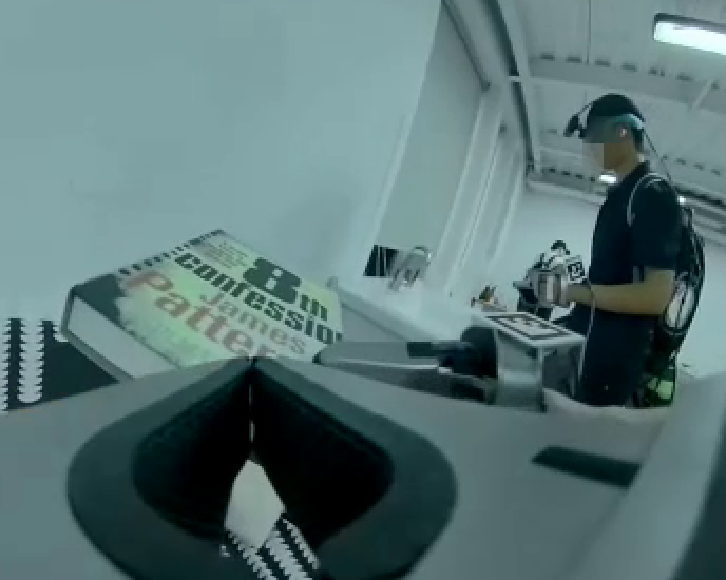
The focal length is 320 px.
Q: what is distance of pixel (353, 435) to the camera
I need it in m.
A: 0.074 m
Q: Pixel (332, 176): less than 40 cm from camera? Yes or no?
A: No
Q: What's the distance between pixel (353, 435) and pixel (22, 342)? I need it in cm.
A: 61.1 cm
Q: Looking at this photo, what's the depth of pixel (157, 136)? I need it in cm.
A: 47.9 cm
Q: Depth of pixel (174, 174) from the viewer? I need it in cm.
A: 54.9 cm
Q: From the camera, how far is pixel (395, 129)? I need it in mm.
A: 1219 mm
